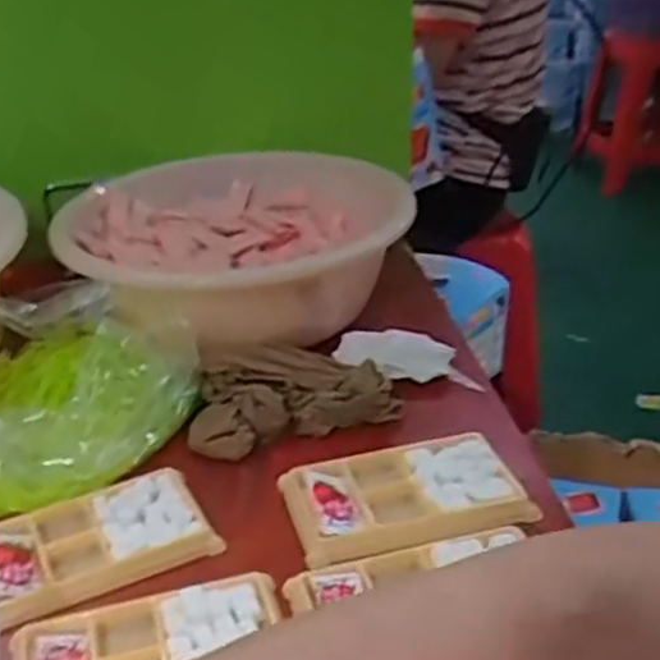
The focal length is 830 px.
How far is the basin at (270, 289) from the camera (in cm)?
68.0
